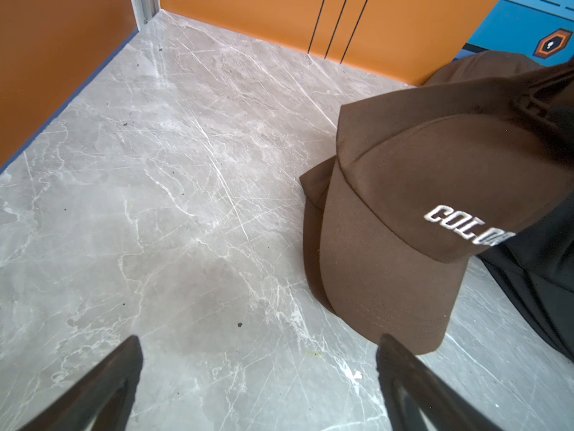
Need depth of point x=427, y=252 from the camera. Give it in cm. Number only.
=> 22.0
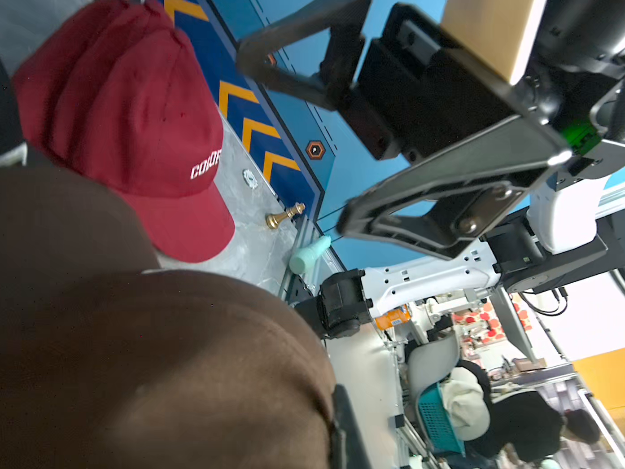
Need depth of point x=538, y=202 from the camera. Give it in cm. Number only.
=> 31.3
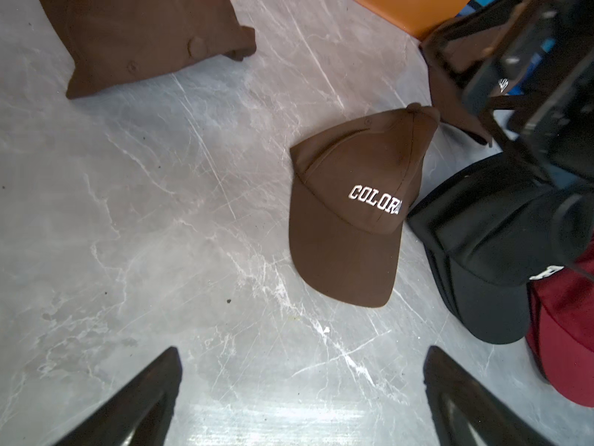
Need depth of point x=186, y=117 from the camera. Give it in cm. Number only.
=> 28.4
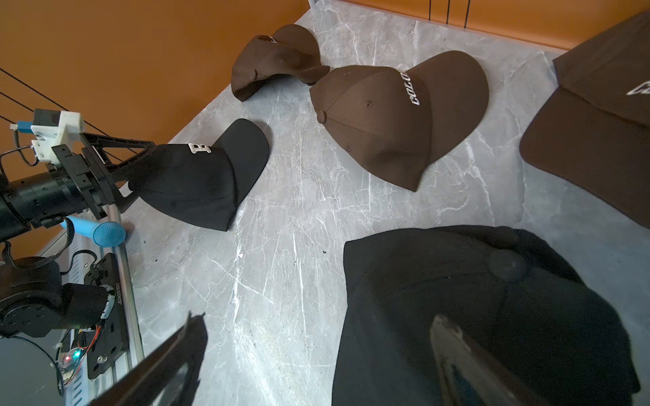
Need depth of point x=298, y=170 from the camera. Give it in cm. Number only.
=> 38.3
